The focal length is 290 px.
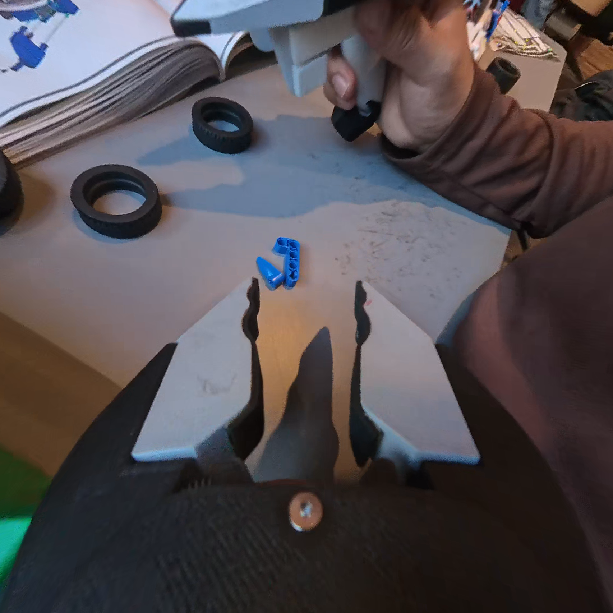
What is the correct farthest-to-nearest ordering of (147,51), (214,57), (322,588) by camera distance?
(214,57) > (147,51) > (322,588)

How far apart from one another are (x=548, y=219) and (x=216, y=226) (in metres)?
0.292

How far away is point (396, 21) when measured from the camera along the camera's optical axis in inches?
5.89

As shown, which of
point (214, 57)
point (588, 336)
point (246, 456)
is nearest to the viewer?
point (246, 456)

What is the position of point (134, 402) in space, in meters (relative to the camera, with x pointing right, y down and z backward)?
(-0.043, 0.024, -0.073)

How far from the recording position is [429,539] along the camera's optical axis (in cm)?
4.6

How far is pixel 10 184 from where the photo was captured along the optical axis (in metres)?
0.142

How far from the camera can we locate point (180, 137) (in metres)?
0.209

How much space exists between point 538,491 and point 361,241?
183 millimetres

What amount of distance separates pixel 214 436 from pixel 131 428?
0.065ft

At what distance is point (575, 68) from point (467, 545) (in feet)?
11.024

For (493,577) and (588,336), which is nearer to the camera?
(493,577)

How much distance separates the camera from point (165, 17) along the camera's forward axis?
0.670 ft

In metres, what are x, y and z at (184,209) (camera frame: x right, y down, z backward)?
(-0.078, -0.062, -0.186)

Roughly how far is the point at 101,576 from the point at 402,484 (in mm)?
58

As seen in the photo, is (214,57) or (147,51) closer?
(147,51)

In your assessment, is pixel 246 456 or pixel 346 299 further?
pixel 346 299

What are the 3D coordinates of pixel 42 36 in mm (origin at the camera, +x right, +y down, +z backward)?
(-155, -158, -172)

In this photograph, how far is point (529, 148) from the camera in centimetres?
23.2

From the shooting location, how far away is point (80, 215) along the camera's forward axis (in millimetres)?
157

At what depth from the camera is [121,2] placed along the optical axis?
7.54 inches

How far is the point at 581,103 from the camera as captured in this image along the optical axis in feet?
2.997

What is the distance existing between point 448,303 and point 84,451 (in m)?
0.221
